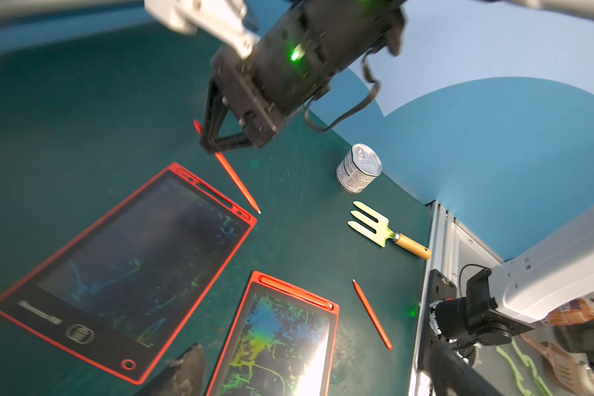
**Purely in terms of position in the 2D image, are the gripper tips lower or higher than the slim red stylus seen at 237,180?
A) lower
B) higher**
A

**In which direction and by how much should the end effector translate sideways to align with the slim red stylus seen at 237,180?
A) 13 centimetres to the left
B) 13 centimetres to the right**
A

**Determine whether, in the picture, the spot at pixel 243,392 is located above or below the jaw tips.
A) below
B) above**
A

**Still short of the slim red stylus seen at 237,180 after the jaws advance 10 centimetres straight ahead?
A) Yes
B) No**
A

